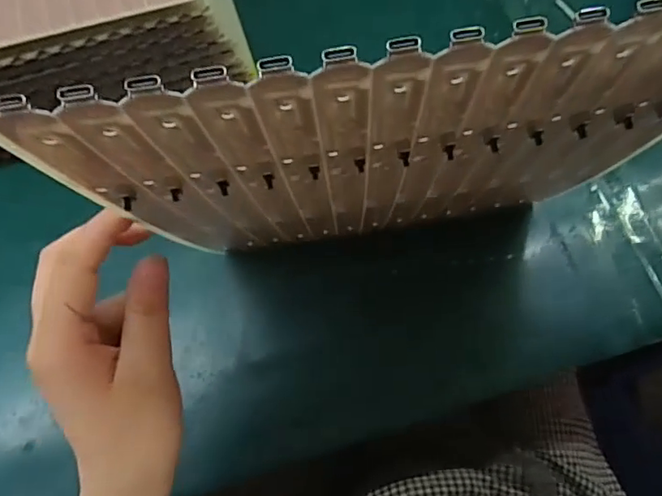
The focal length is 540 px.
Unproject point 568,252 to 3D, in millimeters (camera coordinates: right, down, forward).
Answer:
(184, 3, 402)

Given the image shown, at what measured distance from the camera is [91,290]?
0.775ft

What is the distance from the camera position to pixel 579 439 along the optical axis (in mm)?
482

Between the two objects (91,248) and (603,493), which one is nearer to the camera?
(91,248)

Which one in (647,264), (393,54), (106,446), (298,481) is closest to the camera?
(393,54)

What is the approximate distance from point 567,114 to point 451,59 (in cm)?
7.6

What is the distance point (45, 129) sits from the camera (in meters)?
0.158

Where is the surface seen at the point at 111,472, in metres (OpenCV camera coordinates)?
(-0.092, 0.095, 0.233)

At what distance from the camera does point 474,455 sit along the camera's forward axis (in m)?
0.429

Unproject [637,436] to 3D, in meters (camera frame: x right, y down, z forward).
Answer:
(0.476, 0.292, 0.792)

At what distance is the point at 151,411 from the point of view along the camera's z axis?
0.241 meters

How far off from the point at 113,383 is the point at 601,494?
0.420 metres

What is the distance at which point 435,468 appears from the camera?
1.429 feet

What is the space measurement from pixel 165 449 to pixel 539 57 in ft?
0.719

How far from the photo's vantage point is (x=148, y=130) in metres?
0.165

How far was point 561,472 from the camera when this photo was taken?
17.66 inches

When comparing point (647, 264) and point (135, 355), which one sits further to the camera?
point (647, 264)

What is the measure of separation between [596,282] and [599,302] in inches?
0.63

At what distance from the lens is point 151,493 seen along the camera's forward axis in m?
0.244

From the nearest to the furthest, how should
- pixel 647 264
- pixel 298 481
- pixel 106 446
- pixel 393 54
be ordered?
pixel 393 54 < pixel 106 446 < pixel 647 264 < pixel 298 481

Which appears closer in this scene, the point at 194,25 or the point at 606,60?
the point at 606,60

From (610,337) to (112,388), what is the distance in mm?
332

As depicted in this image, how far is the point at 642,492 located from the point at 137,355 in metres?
0.827
